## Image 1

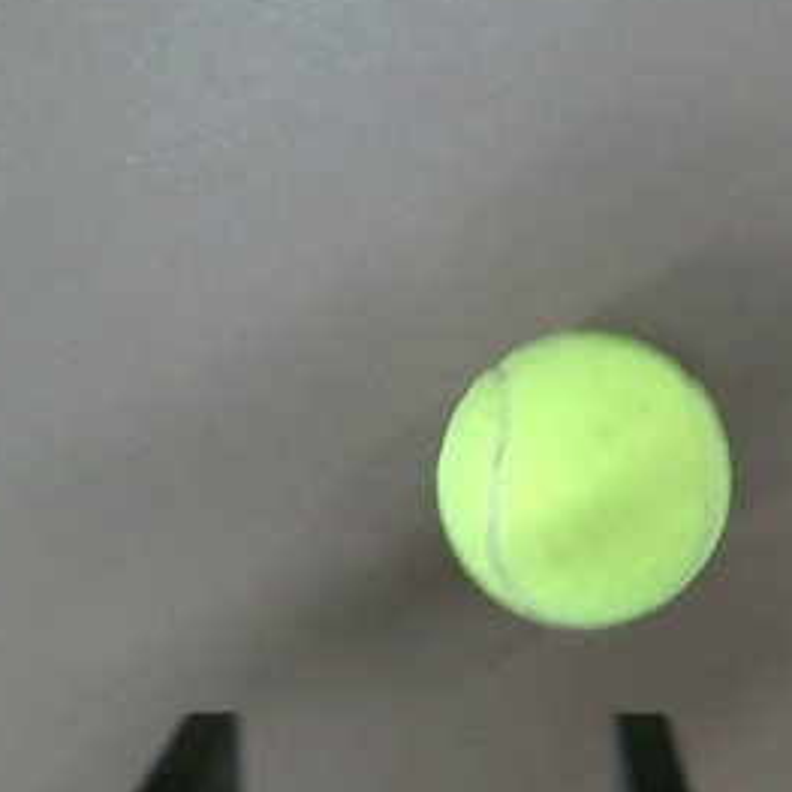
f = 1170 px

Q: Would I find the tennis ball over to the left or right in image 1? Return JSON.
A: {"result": "right"}
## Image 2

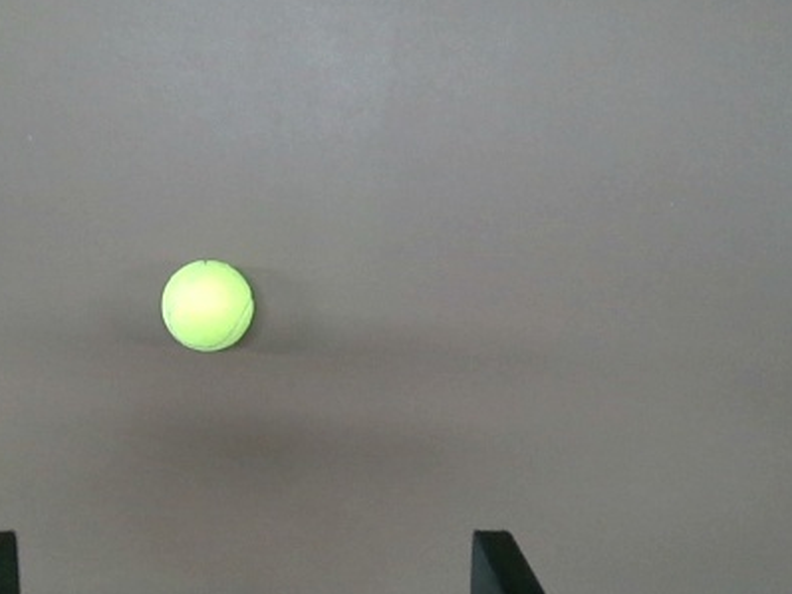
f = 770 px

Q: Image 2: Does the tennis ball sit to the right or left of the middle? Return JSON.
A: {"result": "left"}
